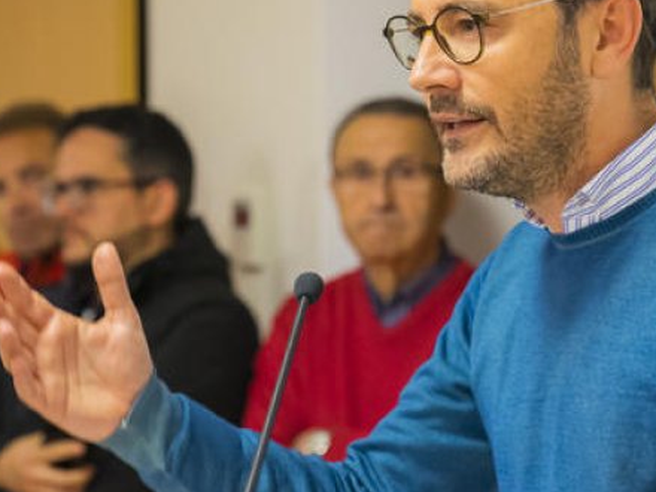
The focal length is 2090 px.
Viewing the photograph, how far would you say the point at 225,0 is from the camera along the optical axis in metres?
4.17

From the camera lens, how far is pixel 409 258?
3322 mm

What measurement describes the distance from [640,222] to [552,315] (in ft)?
0.38

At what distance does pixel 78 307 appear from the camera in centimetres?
341

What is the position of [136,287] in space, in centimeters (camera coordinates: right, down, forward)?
(-31, 7, 335)

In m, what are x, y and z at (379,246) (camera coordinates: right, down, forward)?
(0.08, 0.00, 3.30)

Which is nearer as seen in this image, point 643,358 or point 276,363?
point 643,358

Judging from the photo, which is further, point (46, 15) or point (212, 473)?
point (46, 15)

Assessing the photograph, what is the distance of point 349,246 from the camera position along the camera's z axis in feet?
12.4

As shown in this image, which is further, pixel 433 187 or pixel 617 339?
pixel 433 187

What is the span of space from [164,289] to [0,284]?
5.34ft

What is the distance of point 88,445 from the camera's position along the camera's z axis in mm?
3253

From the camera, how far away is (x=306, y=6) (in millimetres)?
3826

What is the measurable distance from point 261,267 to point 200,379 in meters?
0.75

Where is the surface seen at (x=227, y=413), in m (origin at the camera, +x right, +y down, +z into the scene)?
(-0.16, 0.27, 3.33)

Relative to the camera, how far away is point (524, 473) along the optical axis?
6.06 feet

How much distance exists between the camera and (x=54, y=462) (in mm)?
3254

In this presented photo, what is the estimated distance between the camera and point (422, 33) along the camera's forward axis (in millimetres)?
1796

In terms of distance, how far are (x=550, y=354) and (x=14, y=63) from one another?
3.59 metres

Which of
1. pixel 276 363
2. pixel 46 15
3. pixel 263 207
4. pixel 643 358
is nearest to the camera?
pixel 643 358

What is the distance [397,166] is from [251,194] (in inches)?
29.4

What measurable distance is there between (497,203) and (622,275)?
200cm

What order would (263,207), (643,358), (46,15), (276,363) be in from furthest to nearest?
(46,15) → (263,207) → (276,363) → (643,358)
